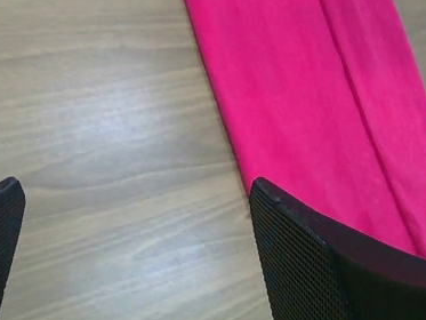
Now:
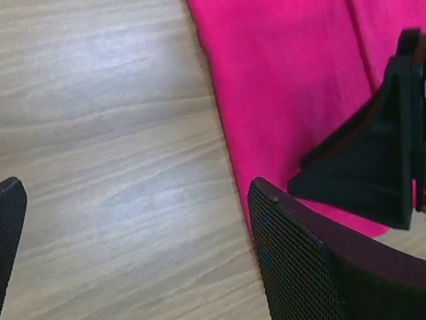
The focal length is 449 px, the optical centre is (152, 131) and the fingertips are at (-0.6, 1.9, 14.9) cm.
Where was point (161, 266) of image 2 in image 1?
[186, 316]
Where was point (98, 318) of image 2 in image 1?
out of view
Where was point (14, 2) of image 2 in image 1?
[64, 86]
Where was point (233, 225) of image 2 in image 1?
[250, 279]
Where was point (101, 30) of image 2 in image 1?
[133, 107]
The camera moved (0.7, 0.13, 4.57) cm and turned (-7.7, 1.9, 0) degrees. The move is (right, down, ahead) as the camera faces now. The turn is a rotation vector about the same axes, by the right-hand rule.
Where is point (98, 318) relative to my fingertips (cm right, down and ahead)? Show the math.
Same point in image 1: out of view, so can't triangulate
Estimated depth ≈ 26.8 cm
Right of the camera = (x - centre x) × depth / focal length = (98 - 152) × 26.8 / 449 = -3.2 cm
Down from the camera = (y - centre y) × depth / focal length = (318 - 131) × 26.8 / 449 = 11.2 cm
From the fingertips = (right, down, depth) - fingertips = (-3.2, 11.2, 26.8) - (-0.6, 1.9, 14.9) = (-2.6, 9.3, 11.9) cm
Between the fingers? no
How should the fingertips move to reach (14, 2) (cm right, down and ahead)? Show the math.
Same point in image 1: (64, 86)
Lens distortion: small
Corrected for the turn = (64, 86) rotated by (7.7, -1.9, 0) degrees = (46, 23)
Parallax in x = 46 - 14 = 32 px
Pixels from centre = 46 - 152 = -106 px
Depth = (focal length × move right - pixels from centre × move ahead) / parallax = (449 × 0.7 - (-106) × 4.57) / 32 = (314.3 - (-484.42)) / 32 = 798.72 / 32 = 25.0 cm
Right of the camera = (x - centre x) × depth / focal length = (14 - 152) × 25.0 / 449 = -7.7 cm
Down from the camera = (y - centre y) × depth / focal length = (2 - 131) × 25.0 / 449 = -7.2 cm
From the fingertips = (right, down, depth) - fingertips = (-7.7, -7.2, 25.0) - (-0.6, 1.9, 14.9) = (-7.1, -9.1, 10.1) cm
Between the fingers? no
